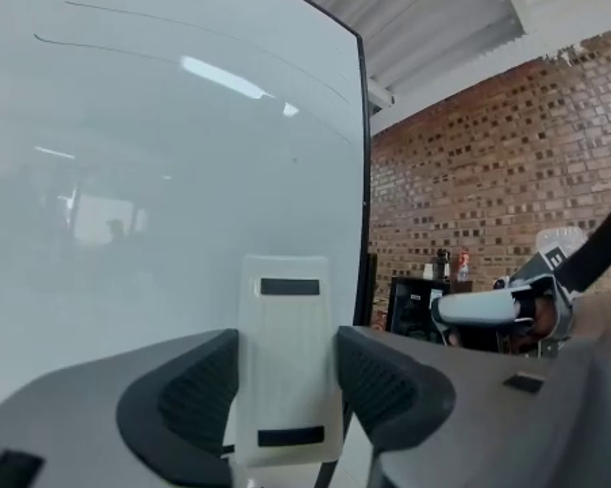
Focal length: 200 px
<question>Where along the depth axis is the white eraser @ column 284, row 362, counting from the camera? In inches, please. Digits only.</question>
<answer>3.9</answer>
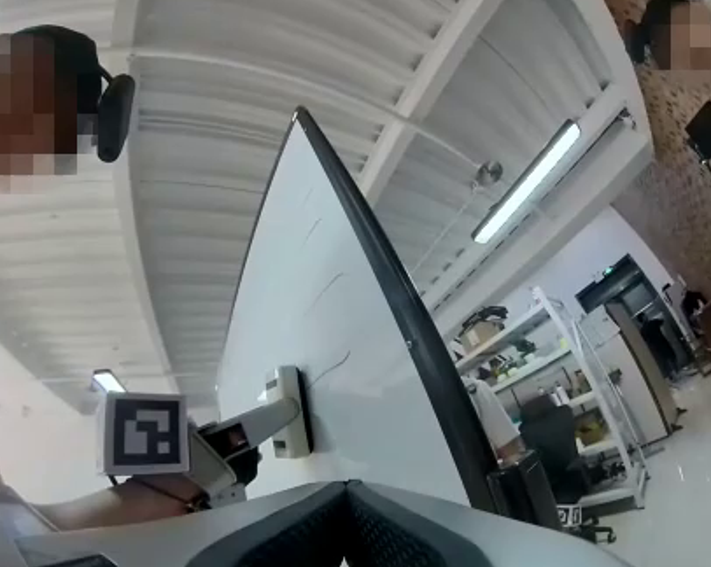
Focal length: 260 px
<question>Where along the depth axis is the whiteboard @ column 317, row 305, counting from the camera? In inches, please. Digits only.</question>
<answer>13.6</answer>
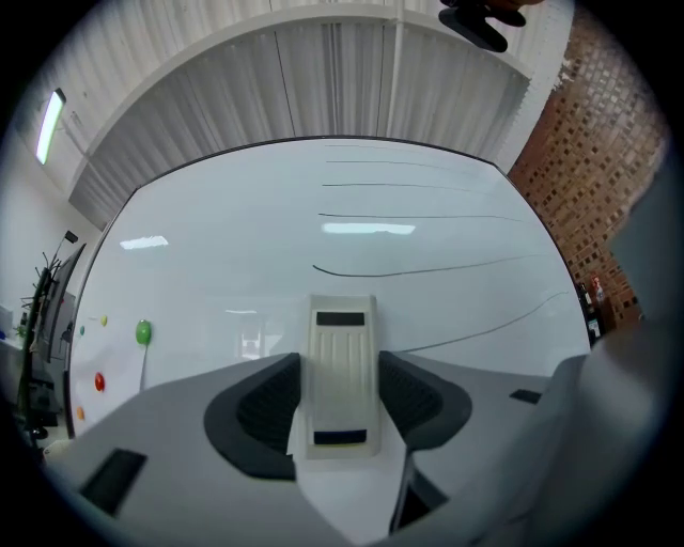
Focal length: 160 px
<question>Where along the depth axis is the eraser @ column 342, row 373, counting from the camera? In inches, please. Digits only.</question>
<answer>4.0</answer>
